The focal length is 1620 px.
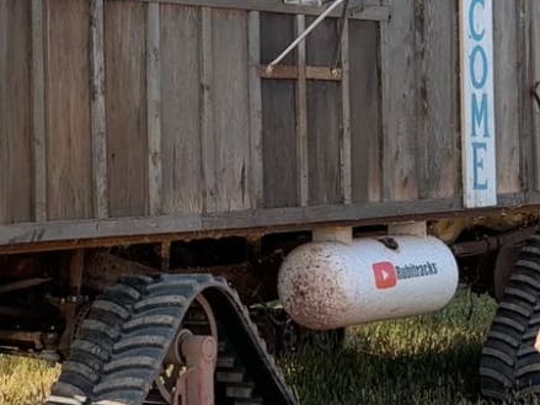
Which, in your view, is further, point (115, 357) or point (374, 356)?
point (374, 356)

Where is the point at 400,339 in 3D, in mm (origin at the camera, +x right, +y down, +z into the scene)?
(909, 952, 11289)

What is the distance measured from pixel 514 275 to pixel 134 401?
4.10m

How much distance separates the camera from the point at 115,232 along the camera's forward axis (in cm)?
646

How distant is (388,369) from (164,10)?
3.92m

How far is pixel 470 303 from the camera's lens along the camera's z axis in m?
12.3

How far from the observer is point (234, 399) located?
275 inches

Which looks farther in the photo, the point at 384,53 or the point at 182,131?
the point at 384,53

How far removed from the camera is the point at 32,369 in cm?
964

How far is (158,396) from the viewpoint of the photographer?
6.54 m

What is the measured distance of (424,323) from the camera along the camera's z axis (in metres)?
11.8

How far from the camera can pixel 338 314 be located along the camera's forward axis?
756 cm

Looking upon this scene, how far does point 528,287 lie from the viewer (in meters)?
9.48

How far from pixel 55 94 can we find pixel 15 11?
36cm

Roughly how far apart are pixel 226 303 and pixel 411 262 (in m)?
1.57

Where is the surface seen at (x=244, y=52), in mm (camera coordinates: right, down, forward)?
(-112, -656, 7104)

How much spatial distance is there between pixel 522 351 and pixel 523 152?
113cm

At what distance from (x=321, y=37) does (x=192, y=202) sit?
4.01 feet

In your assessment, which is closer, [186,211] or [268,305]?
[186,211]

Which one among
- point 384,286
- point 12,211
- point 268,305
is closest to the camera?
point 12,211

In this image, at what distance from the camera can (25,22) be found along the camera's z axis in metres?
6.11

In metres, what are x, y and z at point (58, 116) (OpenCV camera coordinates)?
(-0.81, -0.33, 6.24)

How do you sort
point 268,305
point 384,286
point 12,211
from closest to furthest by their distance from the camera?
point 12,211 → point 384,286 → point 268,305
